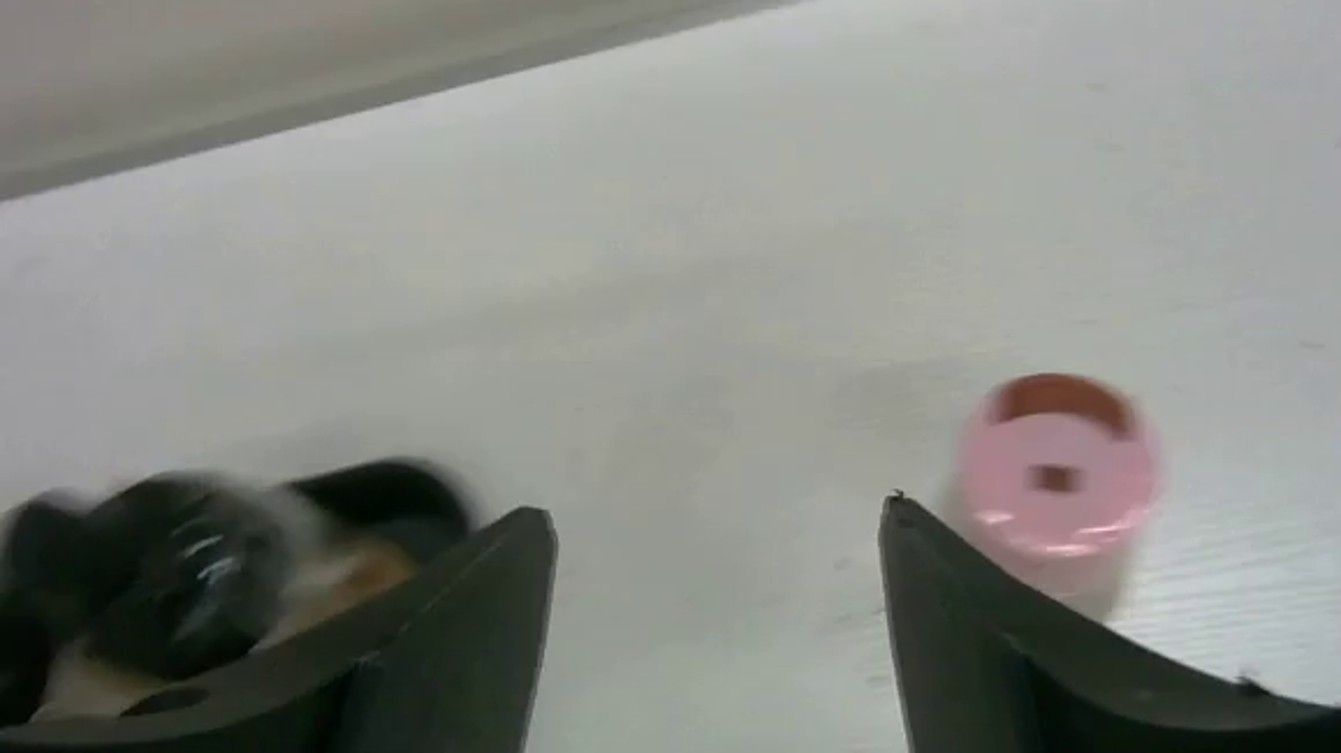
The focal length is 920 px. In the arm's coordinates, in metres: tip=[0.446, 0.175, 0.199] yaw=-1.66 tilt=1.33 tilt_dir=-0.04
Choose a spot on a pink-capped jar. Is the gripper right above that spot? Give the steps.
Pink-capped jar: at (1057, 466)
Going straight down, the gripper lands at: (850, 689)
Gap right in the image ≈ 0.064 m
Gap up in the image ≈ 0.031 m
Image right, in the arm's axes = (cos(yaw), sin(yaw)) = (cos(-1.66), sin(-1.66)) = (-0.089, -0.996)
Image up, in the arm's axes = (-sin(yaw), cos(yaw)) = (0.996, -0.089)
Move = gap right × image right + gap up × image up = 0.064 × (-0.089, -0.996) + 0.031 × (0.996, -0.089) = (0.025, -0.067) m
Goal = tip + move = (0.446, 0.175) + (0.025, -0.067) = (0.471, 0.108) m
Distance to move = √(0.025² + (-0.067)²) = 0.072 m
Lined up (within 0.02 m)? 0.072 ≥ 0.02, so no
